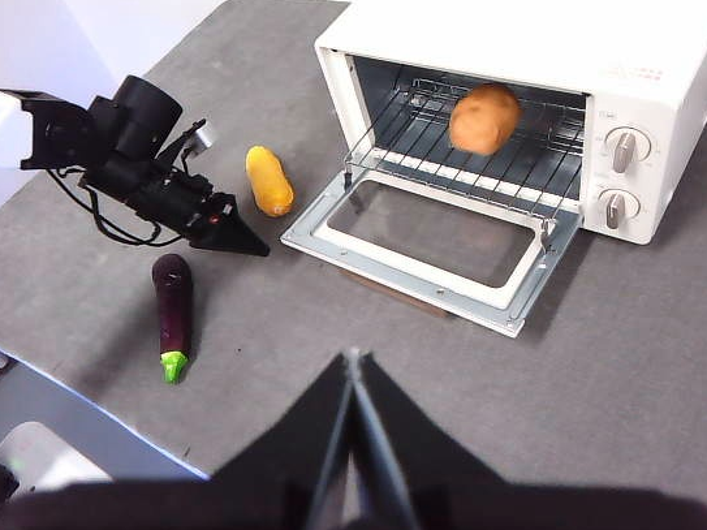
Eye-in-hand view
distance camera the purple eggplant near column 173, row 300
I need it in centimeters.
68
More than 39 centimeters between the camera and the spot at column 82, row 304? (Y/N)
Y
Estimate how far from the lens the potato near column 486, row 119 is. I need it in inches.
23
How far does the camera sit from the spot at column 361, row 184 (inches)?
30
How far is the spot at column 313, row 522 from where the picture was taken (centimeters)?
8
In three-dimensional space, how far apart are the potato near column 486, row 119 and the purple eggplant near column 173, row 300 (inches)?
16
